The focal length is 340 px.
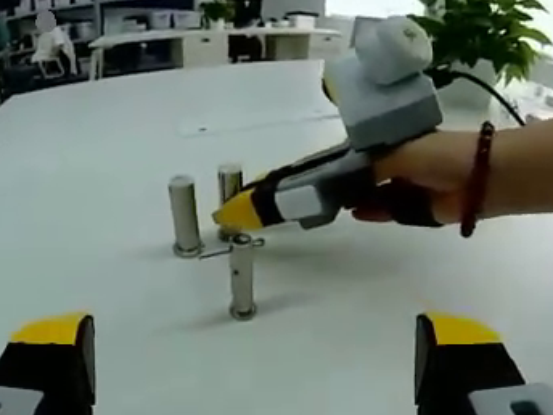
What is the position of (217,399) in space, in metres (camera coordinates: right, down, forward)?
(-0.030, 0.107, 0.166)

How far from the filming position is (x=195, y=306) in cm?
22.3

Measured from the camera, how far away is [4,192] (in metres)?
0.323

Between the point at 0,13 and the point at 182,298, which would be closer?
the point at 182,298

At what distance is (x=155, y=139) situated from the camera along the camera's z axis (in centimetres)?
47.2

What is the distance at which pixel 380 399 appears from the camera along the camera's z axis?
0.547 ft

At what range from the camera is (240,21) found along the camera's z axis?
323.4cm

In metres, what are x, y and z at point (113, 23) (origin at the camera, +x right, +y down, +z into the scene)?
(-2.319, -2.608, 3.955)

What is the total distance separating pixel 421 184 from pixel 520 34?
704 millimetres

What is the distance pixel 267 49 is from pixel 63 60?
2.543 meters

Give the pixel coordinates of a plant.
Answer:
(484, 20)

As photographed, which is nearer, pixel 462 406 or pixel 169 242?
pixel 462 406

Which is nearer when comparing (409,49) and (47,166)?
(409,49)

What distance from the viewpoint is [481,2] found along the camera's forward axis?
612 millimetres

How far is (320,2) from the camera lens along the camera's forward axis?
3919 mm

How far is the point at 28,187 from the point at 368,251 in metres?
0.387

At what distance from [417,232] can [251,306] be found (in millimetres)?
177

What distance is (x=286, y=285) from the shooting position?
0.245 m
